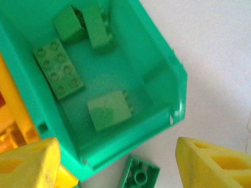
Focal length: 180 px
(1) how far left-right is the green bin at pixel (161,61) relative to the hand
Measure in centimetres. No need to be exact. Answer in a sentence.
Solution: The lateral shift required before the jaws line up with the green bin at pixel (161,61) is 4 centimetres right.
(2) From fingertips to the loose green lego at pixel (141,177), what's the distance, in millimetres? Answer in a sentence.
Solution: From the end effector fingertips to the loose green lego at pixel (141,177) it is 108 millimetres.
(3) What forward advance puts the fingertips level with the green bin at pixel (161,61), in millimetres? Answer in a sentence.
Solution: To be level with the green bin at pixel (161,61), the gripper must still advance 74 millimetres.
